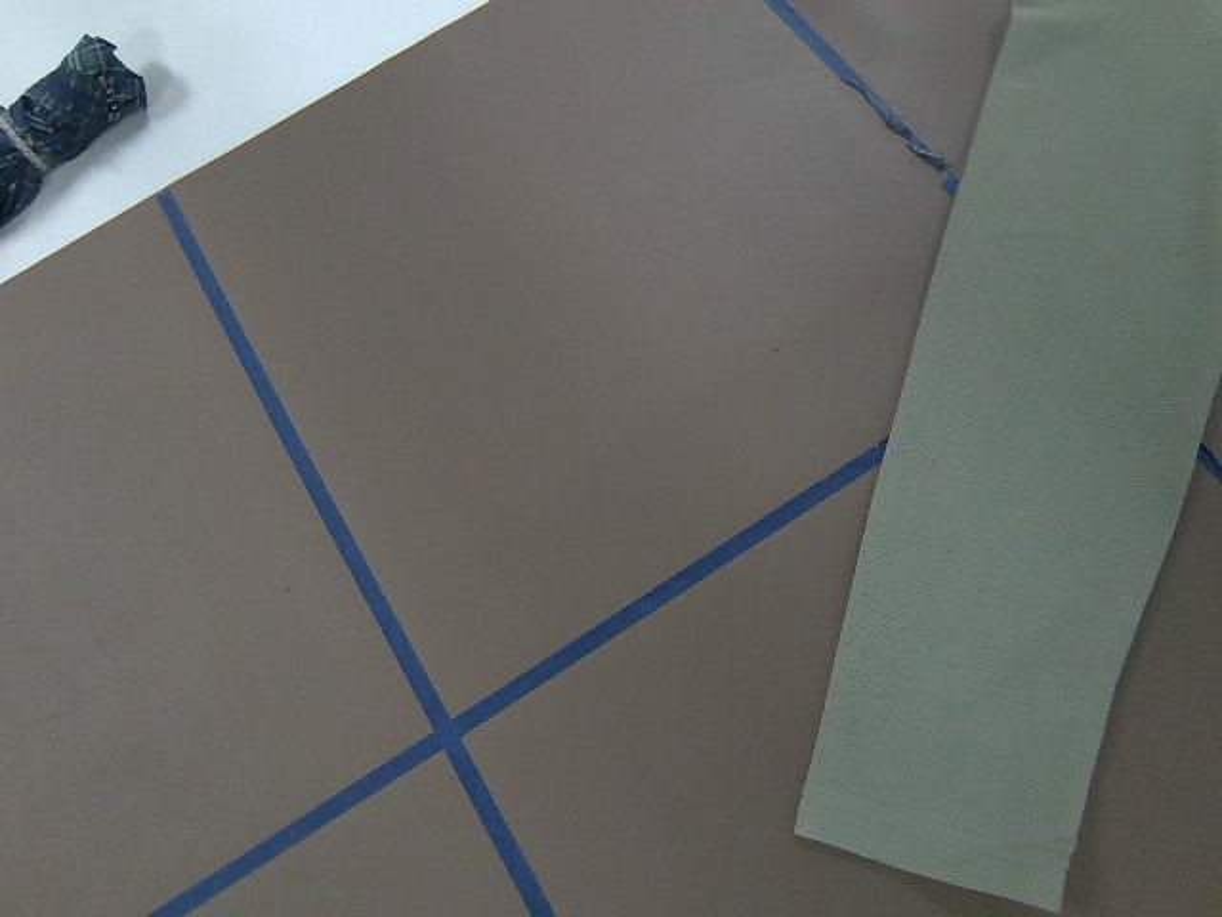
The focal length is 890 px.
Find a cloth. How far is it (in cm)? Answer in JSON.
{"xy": [90, 90], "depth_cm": 70.7}
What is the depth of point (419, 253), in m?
0.54
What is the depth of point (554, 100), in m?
0.56
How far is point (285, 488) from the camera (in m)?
0.50
